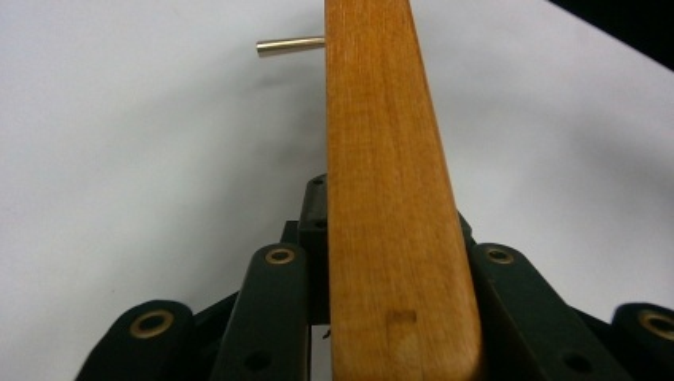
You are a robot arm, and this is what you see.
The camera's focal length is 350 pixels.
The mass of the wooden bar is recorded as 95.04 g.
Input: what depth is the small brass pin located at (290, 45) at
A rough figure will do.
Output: about 223 millimeters
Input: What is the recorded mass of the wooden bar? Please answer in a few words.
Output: 95.04 g
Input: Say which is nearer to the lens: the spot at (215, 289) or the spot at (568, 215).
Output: the spot at (215, 289)
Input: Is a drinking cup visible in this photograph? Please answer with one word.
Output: No
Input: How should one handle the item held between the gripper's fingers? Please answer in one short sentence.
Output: Grip the wooden bar firmly by its flat sides, taking care not to knock the metal peg that protrudes from it.
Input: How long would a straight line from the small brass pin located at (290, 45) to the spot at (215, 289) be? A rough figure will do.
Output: about 156 millimeters
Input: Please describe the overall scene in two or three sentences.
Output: A smooth, orange-brown wooden bar extends away from the camera between the black fingers of a gripper, which have brass-coloured rings at their joints. A short metal peg projects from the left side of the bar. The background is a plain, pale surface, with a dark area in the upper right corner.
